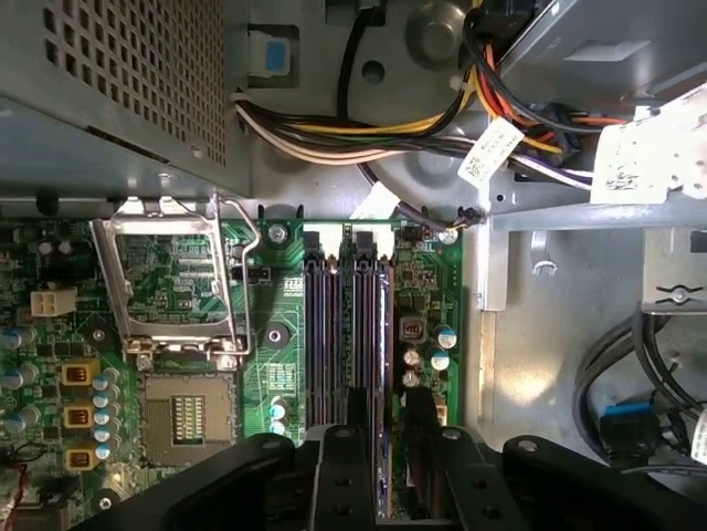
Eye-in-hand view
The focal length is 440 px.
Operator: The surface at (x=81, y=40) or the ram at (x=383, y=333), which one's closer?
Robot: The surface at (x=81, y=40)
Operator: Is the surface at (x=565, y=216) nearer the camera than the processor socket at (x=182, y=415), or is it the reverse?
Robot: The surface at (x=565, y=216)
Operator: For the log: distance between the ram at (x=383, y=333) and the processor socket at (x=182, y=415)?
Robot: Around 3.8 in
